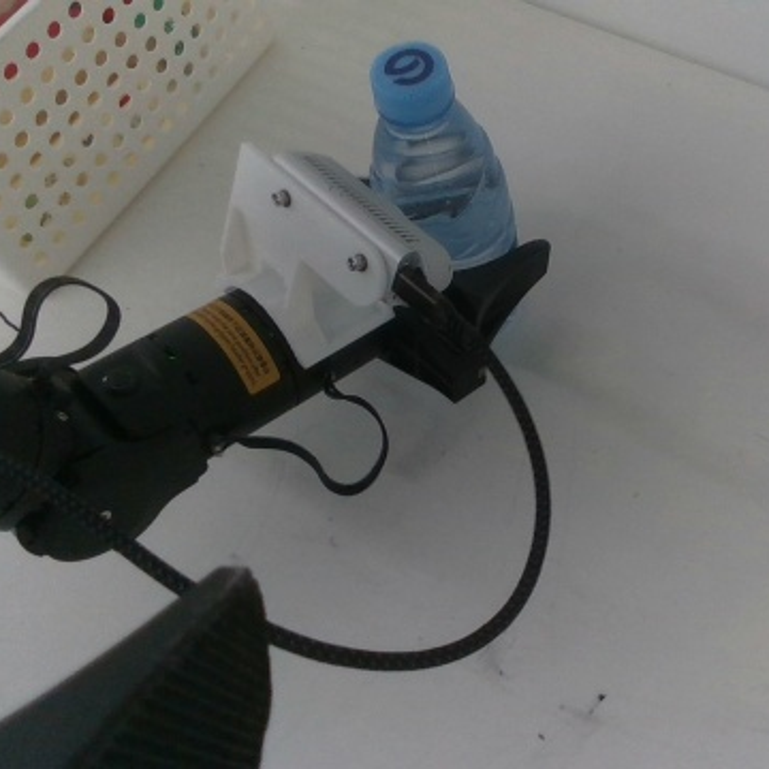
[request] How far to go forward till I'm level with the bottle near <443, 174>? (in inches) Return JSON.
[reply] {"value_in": 12.4}
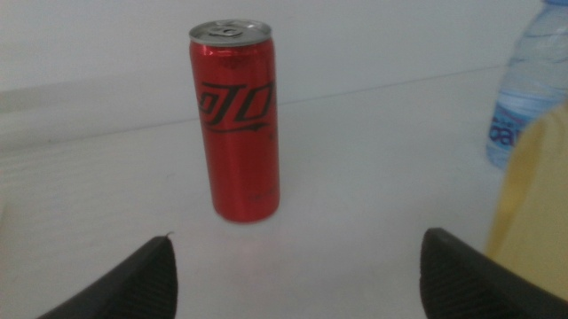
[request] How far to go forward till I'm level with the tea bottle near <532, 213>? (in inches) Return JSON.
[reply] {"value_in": 2.5}
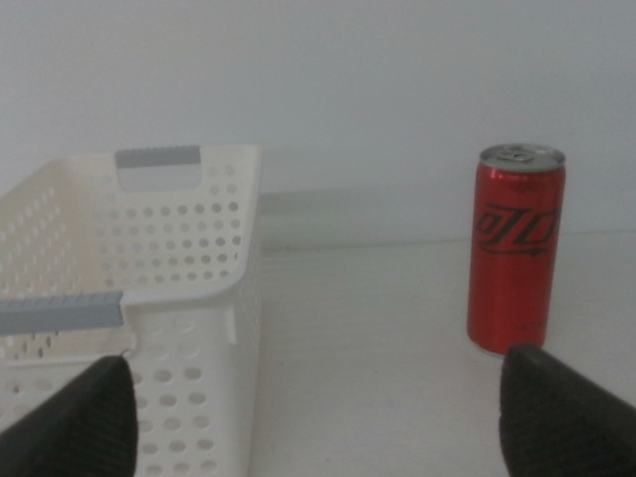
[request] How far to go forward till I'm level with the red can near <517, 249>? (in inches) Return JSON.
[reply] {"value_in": 10.3}
